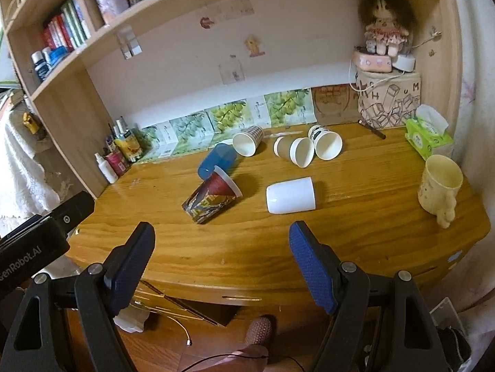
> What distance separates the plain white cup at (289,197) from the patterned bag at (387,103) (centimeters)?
I get 40.1 centimeters.
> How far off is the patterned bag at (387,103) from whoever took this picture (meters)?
Somewhere near 0.432 meters.
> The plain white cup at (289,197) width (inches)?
2.3 inches wide.
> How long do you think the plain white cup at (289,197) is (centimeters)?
Around 8.9 centimeters, longest side.
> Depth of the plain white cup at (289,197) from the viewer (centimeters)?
The plain white cup at (289,197) sits about 37.0 centimeters away.
